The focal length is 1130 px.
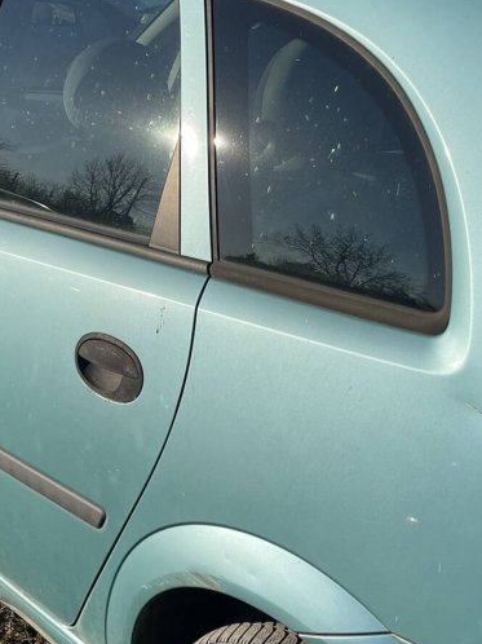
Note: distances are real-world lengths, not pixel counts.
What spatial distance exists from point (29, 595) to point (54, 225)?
2.68 ft

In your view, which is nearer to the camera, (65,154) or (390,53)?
(390,53)

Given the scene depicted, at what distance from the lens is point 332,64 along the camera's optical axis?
70.0 inches

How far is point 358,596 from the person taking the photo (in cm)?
167

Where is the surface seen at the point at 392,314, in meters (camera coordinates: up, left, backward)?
(0.01, -0.22, -1.66)

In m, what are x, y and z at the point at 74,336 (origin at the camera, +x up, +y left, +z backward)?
(-0.03, 0.32, -2.13)

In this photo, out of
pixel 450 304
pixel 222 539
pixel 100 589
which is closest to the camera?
pixel 450 304

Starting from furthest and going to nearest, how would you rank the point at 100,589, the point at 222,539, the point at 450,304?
the point at 100,589 > the point at 222,539 > the point at 450,304

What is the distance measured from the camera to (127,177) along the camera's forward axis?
7.14 feet

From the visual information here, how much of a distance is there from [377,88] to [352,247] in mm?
246

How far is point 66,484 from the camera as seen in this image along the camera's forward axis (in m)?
2.22

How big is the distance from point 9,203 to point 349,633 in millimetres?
1252

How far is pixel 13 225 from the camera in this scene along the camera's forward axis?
2414mm

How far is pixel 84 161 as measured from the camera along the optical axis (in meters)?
2.30

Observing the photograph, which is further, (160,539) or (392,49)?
(160,539)

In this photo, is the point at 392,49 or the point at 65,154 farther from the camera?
the point at 65,154

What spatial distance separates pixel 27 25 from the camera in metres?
2.53

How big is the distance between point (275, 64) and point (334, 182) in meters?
0.25

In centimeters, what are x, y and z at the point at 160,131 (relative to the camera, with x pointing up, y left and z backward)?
(36, 15, -210)

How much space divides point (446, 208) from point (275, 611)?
2.22ft

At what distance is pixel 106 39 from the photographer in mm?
2325

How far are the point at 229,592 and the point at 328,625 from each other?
222 millimetres

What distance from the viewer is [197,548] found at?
75.5 inches
